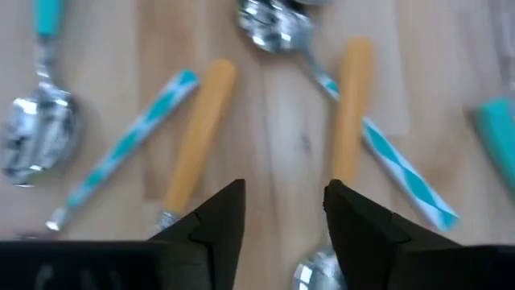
Input: A tight bounding box around the slanting teal handle located at (45, 21) must grow to also include the orange handle located at (217, 88). Which side edge has to be pushed outward, the left or right one?
A. right B. left
Output: A. right
Input: For the orange handle located at (217, 88) to have a smaller x coordinate than the slanting teal handle located at (45, 21), which way must the x-axis increase across the image: right or left?
A. left B. right
Output: A. left
